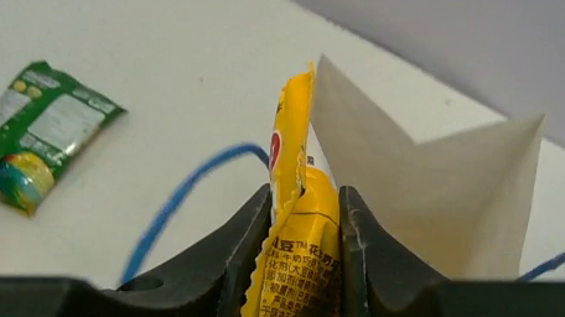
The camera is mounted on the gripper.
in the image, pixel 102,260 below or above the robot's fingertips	Below.
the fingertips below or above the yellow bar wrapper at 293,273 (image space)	Above.
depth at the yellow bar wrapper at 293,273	0.101 meters.
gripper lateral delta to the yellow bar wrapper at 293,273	0.001 meters left.
